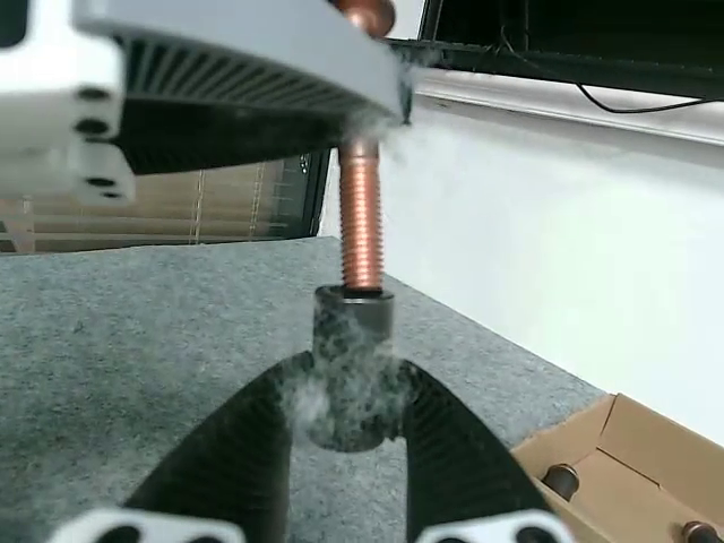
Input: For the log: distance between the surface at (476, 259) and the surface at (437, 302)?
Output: About 7.4 centimetres.
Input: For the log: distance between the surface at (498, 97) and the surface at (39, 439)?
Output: About 48.2 centimetres.
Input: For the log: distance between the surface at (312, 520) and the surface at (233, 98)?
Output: About 26.0 centimetres.
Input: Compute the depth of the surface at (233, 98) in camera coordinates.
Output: About 8.6 centimetres.
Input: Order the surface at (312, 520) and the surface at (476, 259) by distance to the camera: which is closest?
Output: The surface at (312, 520).
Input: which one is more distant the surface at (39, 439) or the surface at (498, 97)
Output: The surface at (498, 97).
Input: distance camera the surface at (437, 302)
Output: About 62.2 centimetres.
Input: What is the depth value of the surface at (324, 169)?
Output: About 76.2 centimetres.
